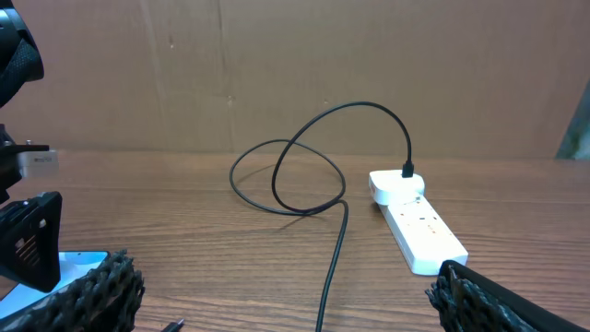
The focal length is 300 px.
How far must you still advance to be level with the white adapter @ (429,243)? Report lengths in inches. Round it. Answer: 8 in
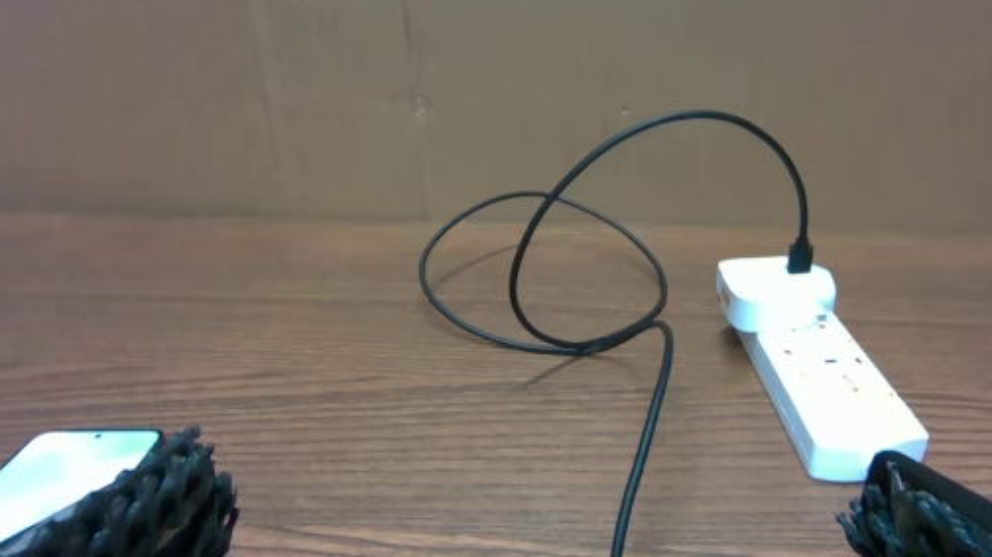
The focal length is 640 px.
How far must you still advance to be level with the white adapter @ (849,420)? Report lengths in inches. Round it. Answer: 8 in
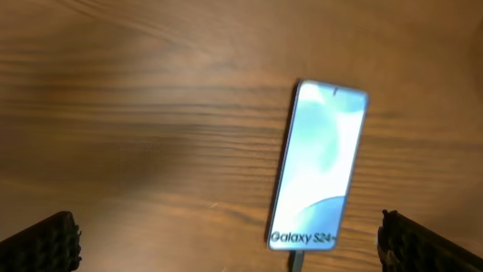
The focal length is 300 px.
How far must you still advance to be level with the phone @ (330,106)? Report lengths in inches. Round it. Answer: 7 in
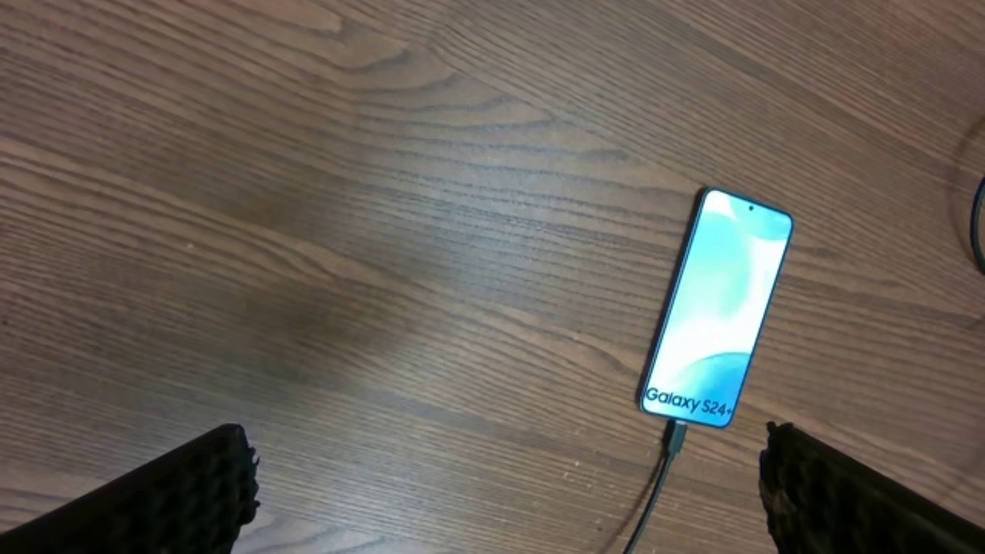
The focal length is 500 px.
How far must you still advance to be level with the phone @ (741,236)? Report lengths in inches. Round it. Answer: 10 in
